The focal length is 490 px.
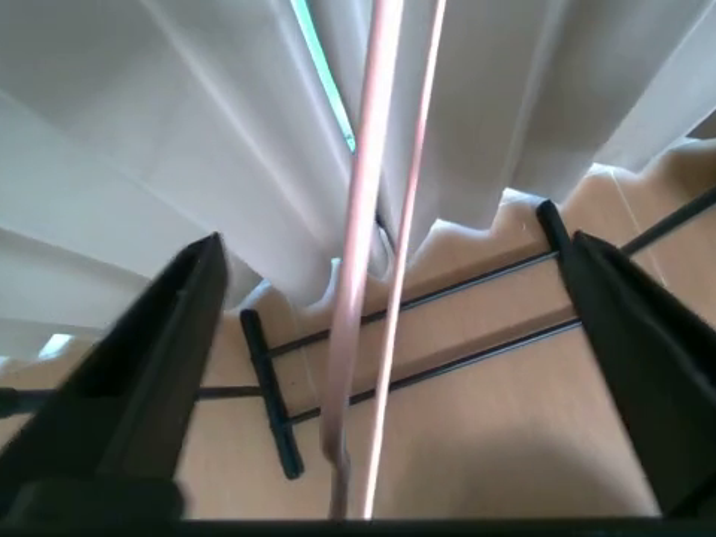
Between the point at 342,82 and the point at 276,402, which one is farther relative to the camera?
the point at 276,402

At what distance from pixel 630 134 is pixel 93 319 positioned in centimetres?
115.7

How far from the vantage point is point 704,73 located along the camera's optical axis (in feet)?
2.560

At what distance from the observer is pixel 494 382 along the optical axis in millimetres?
1097

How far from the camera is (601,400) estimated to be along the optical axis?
1.048 meters

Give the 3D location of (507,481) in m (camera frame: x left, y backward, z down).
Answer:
(-0.321, -1.042, 0.456)

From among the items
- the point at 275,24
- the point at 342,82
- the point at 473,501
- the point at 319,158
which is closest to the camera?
the point at 275,24

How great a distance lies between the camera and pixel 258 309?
1.231 meters

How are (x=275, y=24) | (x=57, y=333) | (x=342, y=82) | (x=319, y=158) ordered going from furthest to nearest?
(x=57, y=333) → (x=319, y=158) → (x=342, y=82) → (x=275, y=24)

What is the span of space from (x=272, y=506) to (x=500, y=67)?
100.7 centimetres

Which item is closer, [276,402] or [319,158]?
[319,158]

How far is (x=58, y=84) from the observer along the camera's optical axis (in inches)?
16.08

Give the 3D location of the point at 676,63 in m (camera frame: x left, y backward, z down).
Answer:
(-0.514, -0.778, -0.331)

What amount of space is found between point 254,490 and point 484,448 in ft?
1.730

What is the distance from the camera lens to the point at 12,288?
76.6 cm

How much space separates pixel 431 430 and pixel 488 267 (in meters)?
0.399

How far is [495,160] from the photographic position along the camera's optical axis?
770 mm

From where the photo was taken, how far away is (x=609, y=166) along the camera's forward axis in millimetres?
1164

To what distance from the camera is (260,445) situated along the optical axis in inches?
44.96

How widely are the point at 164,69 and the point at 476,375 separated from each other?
2.940ft

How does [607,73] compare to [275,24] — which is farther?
[607,73]

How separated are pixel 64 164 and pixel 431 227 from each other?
2.614ft

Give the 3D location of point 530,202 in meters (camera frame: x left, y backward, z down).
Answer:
(-0.414, -1.175, -0.161)
